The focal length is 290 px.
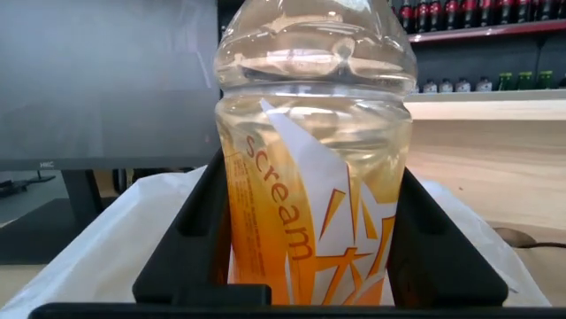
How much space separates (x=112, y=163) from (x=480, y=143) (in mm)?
507

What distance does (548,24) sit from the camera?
1.30 meters

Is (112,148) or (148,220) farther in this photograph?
(112,148)

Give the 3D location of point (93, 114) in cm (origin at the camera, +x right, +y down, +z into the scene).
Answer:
(-26.2, -6.2, 39.8)

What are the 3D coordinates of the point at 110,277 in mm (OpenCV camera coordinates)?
(-84, 58, 140)

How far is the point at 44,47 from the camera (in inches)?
15.49

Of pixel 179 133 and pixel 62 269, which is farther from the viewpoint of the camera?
pixel 179 133

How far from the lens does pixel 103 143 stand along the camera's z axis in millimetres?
401

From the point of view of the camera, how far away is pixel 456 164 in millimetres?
401

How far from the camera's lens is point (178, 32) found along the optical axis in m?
0.38

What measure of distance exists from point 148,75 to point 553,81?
189.4 cm

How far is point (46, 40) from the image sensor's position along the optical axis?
392mm

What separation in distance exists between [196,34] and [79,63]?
0.565 ft

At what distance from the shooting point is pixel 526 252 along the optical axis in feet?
1.10

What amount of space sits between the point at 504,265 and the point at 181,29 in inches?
16.44

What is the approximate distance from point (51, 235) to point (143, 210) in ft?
1.35

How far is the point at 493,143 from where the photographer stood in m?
0.38

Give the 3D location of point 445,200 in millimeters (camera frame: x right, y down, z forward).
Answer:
(134, 34, 233)

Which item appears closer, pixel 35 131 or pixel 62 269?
pixel 62 269

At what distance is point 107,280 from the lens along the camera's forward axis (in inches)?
5.46

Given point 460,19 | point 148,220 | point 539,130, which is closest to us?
point 148,220

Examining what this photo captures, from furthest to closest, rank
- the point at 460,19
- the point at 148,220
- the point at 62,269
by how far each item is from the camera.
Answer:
the point at 460,19
the point at 148,220
the point at 62,269

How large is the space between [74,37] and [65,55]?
0.03 meters
